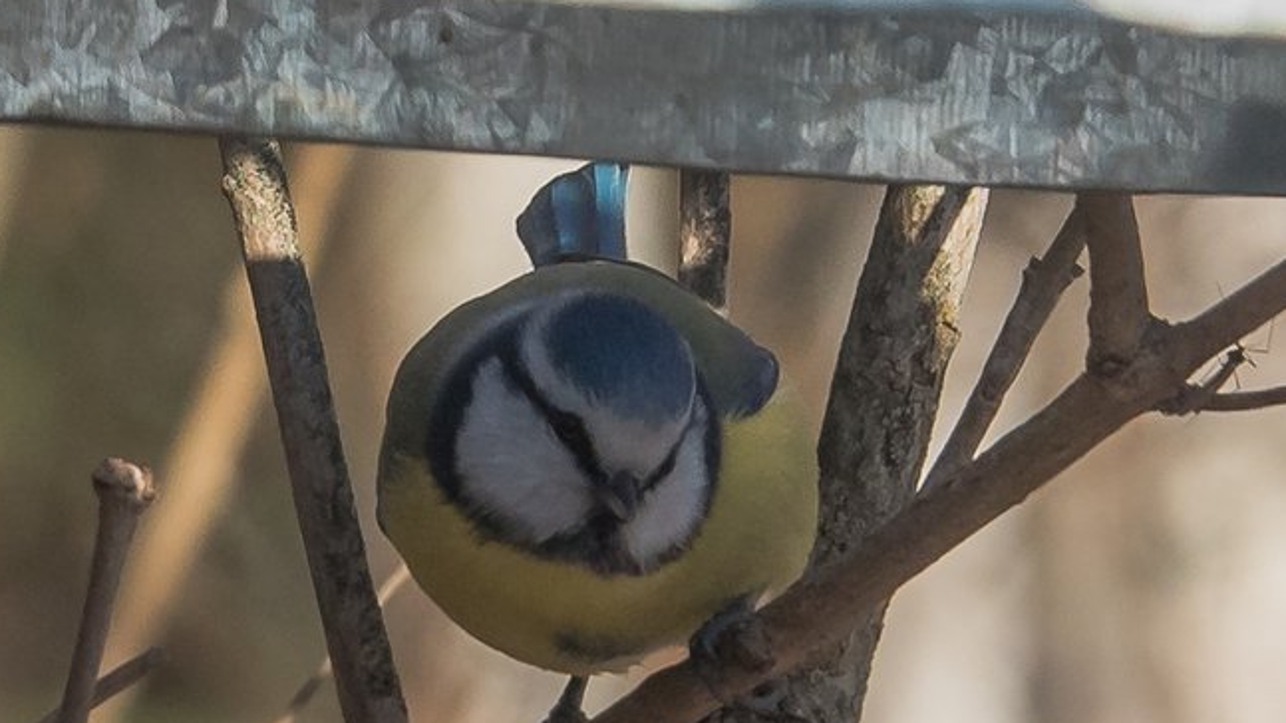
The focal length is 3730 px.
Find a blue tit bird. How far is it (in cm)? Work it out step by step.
Position in the image: (595, 451)
Opposite edges: (541, 189), (637, 656)
Size in pixels = √((637 − 541)² + (656 − 189)²) = 477 px
True size ≈ 6.6 cm
Distance = focal length × true size ÷ size in pixels = 3730 × 6.6 ÷ 477 = 51.6 cm
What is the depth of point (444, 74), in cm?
30.9
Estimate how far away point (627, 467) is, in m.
0.51
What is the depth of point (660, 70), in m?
0.31
